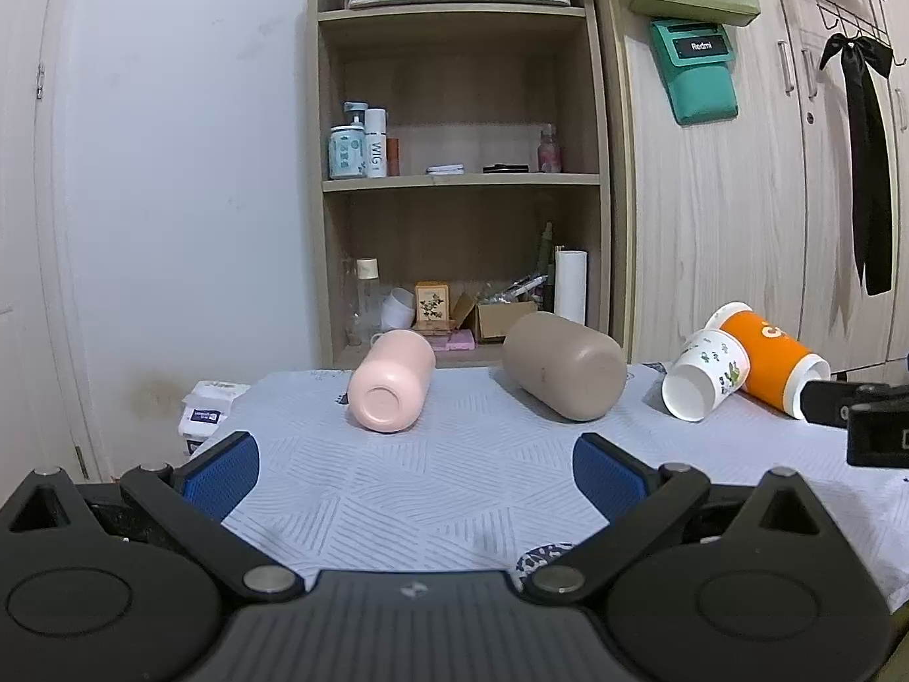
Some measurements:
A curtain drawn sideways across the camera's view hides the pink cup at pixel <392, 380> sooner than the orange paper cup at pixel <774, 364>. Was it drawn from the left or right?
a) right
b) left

b

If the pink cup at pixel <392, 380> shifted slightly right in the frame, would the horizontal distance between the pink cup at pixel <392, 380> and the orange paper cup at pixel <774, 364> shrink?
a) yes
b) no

a

